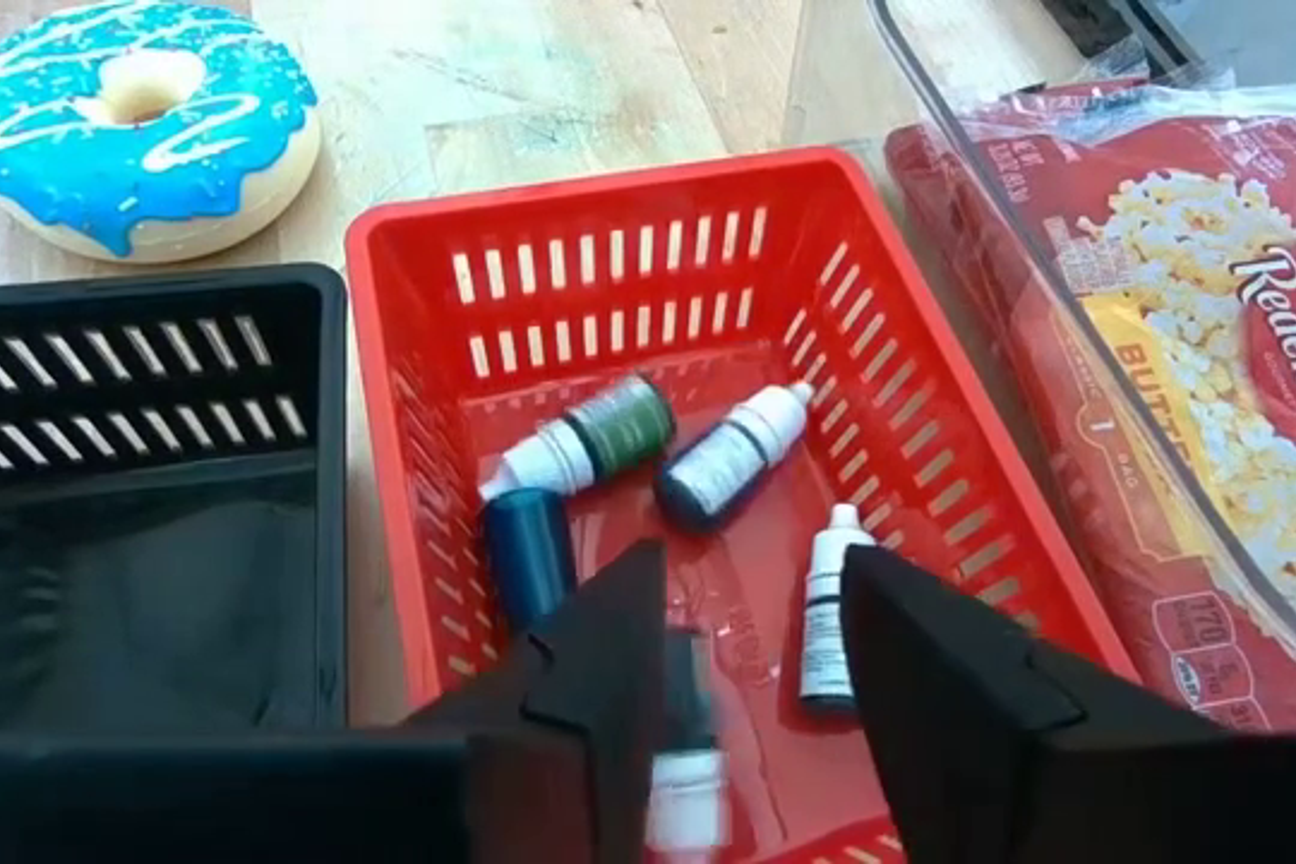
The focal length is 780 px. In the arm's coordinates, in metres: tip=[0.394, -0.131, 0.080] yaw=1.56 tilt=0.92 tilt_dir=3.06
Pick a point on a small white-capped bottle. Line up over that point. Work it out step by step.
Small white-capped bottle: at (685, 757)
Going straight down, the gripper lands at: (694, 686)
Offset right in the image ~ -0.003 m
Offset up in the image ~ -0.014 m
Image right, in the arm's axes = (cos(yaw), sin(yaw)) = (cos(1.56), sin(1.56)) = (0.011, 1.000)
Image up, in the arm's axes = (-sin(yaw), cos(yaw)) = (-1.000, 0.011)
Move = offset right * image right + offset up * image up = -0.003 * (0.011, 1.000) + (-0.014) * (-1.000, 0.011) = (0.014, -0.003) m
Target = tip + move = (0.394, -0.131) + (0.014, -0.003) = (0.408, -0.134) m
Distance to move = sqrt(0.014**2 + (-0.003)**2) = 0.014 m
Already lined up (within 0.02 m)? 0.014 < 0.02, so yes
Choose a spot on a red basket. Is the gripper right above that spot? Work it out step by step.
Red basket: at (601, 229)
Going straight down, the gripper lands at: (694, 686)
Offset right in the image ~ -0.025 m
Offset up in the image ~ 0.091 m
Image right, in the arm's axes = (cos(yaw), sin(yaw)) = (cos(1.56), sin(1.56)) = (0.011, 1.000)
Image up, in the arm's axes = (-sin(yaw), cos(yaw)) = (-1.000, 0.011)
Move = offset right * image right + offset up * image up = -0.025 * (0.011, 1.000) + 0.091 * (-1.000, 0.011) = (-0.091, -0.024) m
Target = tip + move = (0.394, -0.131) + (-0.091, -0.024) = (0.303, -0.155) m
Distance to move = sqrt((-0.091)**2 + (-0.024)**2) = 0.094 m
Lined up (within 0.02 m)? 0.094 >= 0.02, so no
